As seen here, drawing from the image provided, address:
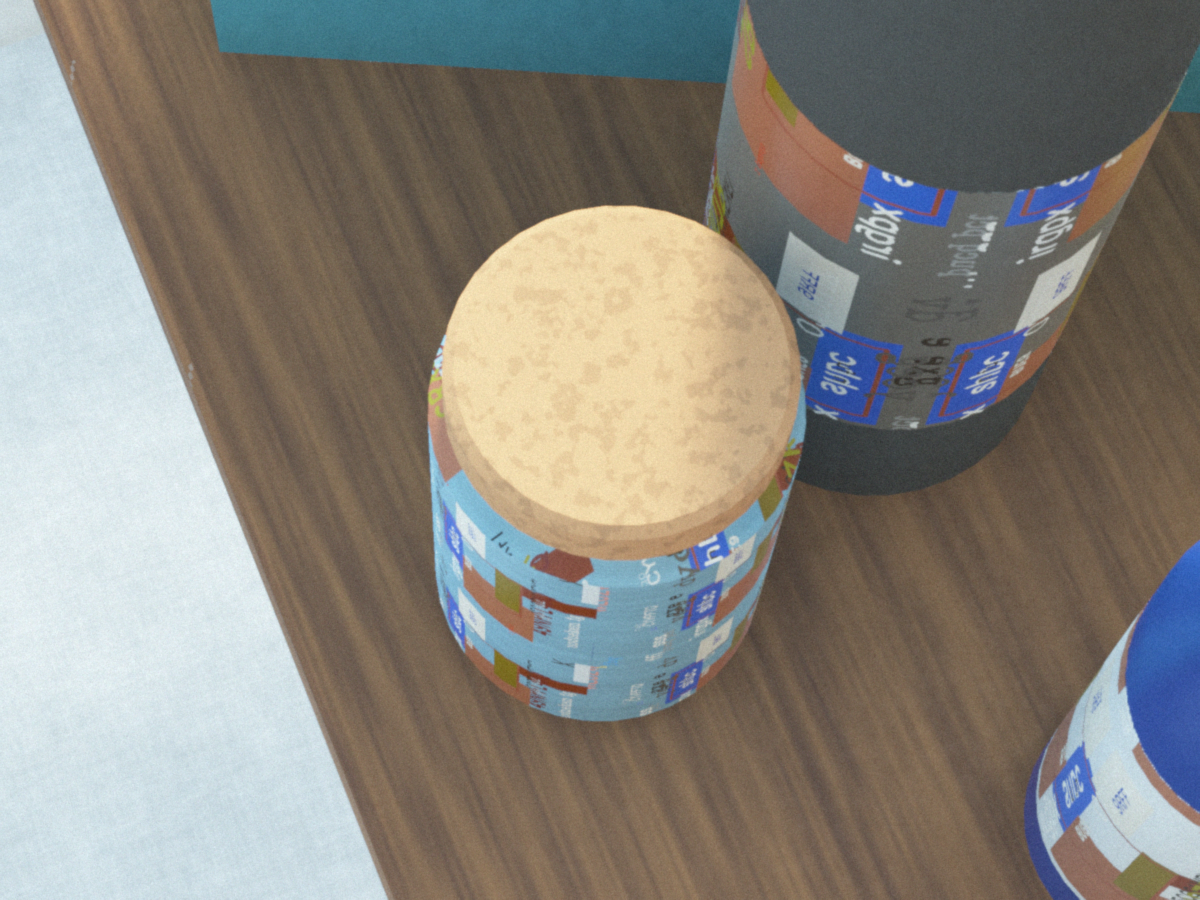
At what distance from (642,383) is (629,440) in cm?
1.1

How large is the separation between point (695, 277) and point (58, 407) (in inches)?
44.13

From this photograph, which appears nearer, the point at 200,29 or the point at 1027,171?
the point at 1027,171

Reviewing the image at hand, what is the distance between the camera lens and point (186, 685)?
1.541 metres

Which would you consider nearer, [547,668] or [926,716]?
[547,668]

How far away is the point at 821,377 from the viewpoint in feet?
1.870

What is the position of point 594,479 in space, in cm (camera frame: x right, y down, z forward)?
(-0.1, 0.5, 50.0)

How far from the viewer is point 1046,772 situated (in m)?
0.579

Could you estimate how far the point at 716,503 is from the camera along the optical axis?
19.67 inches

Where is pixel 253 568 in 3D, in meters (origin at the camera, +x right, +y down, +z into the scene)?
(-0.182, 0.062, 1.564)

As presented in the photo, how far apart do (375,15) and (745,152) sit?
13.9 centimetres

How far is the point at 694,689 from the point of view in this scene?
0.599 m

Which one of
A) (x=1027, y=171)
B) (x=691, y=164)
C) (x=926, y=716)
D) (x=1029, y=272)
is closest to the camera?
(x=1027, y=171)

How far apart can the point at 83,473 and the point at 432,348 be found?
97.8cm

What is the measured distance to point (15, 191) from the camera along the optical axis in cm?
163.4

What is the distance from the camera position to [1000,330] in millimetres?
544

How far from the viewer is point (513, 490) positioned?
1.637 ft
